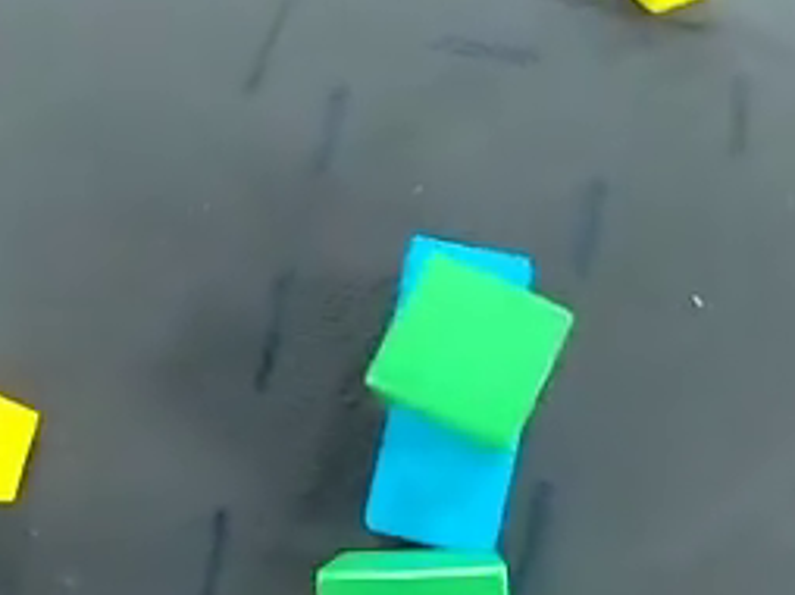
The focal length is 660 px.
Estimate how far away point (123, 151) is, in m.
0.20
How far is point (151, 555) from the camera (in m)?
0.18
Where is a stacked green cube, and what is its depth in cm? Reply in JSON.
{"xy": [467, 352], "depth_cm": 12.2}
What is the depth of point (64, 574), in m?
0.18
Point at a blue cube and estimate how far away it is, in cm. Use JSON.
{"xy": [436, 483], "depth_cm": 14.7}
